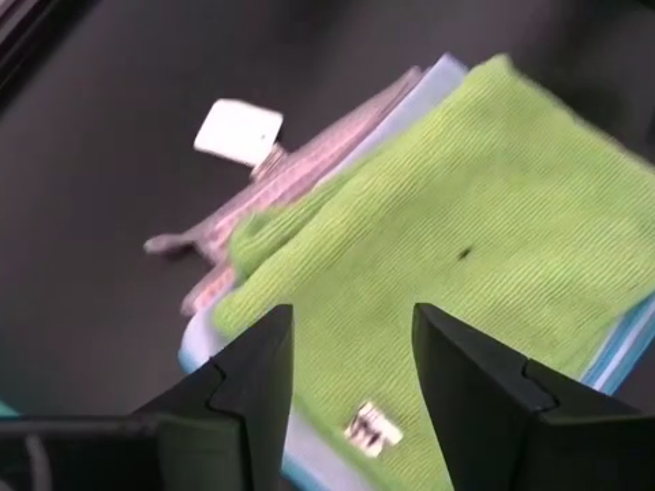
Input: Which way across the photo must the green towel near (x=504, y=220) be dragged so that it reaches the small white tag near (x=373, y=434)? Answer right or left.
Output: Left.
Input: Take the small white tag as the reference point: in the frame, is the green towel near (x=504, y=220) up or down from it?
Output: Up.
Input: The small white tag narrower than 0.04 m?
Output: Yep.
